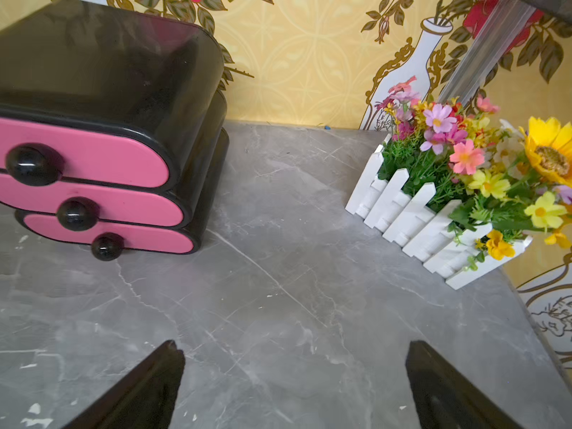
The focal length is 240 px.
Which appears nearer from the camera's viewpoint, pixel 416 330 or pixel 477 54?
pixel 416 330

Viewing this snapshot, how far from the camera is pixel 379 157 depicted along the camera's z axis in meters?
0.313

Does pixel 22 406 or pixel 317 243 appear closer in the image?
pixel 22 406

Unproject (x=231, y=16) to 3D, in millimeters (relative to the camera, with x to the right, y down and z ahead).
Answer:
(-88, -298, 392)

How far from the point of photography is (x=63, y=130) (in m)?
0.174

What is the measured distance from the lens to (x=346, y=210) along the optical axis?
0.412 meters

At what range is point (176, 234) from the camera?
281 millimetres

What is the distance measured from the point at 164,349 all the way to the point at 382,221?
14.01 inches

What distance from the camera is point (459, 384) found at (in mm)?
69

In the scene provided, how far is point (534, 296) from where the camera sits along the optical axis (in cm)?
37.8

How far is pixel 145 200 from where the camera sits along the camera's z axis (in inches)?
8.98

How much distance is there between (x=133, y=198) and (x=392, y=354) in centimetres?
33.2

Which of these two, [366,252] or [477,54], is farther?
[477,54]

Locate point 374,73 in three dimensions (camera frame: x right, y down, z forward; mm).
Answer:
(180, -265, 484)

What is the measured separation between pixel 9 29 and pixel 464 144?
0.442 meters

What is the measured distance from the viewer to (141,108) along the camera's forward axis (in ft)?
0.633

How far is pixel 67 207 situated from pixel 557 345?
639 mm
